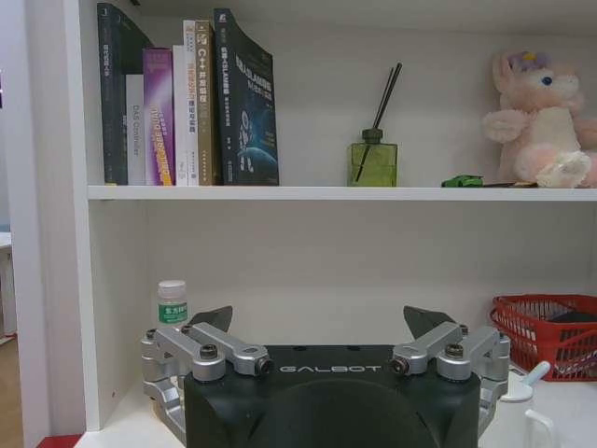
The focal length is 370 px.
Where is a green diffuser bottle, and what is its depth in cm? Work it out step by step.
Position in the image: (371, 159)
Edge pixels: (349, 157), (397, 157)
Span in pixels = 397 - 349 = 48 px
Actual span ≈ 9.5 cm
Distance = focal length × actual span / span in pixels = 370 × 9.5 / 48 = 73.2 cm
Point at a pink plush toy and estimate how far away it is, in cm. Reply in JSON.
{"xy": [539, 130], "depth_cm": 66.5}
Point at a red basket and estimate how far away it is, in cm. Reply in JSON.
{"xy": [562, 344], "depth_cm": 62.9}
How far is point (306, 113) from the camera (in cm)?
73.2
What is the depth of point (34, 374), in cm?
73.7
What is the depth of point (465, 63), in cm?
75.1
